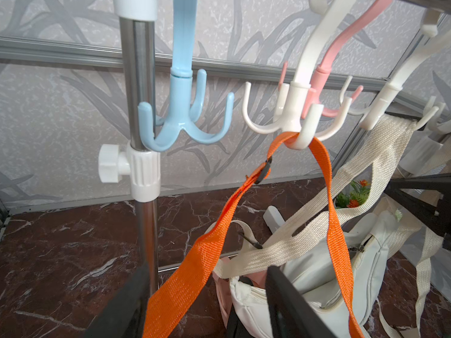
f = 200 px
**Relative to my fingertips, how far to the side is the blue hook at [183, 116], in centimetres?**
left 1.7

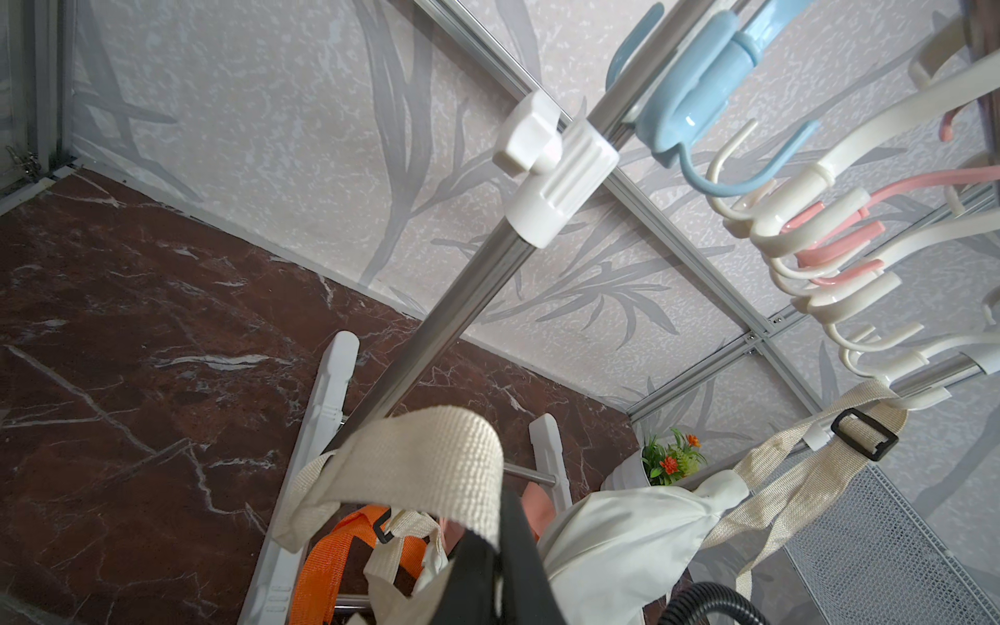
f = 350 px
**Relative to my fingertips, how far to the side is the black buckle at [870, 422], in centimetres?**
right 31.2

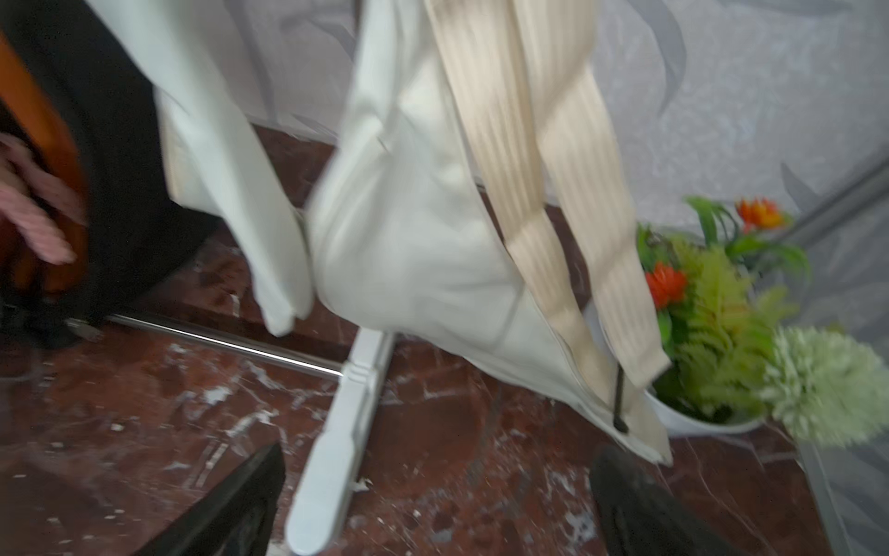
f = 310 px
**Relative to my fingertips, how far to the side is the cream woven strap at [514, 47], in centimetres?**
right 2.5

